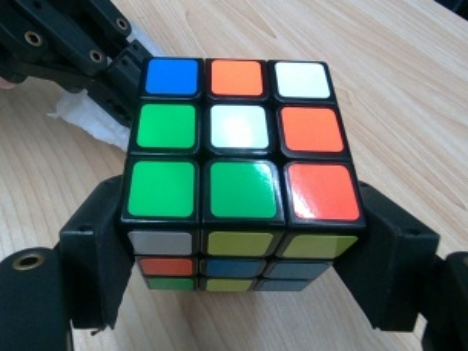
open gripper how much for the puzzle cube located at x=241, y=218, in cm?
4.9 centimetres
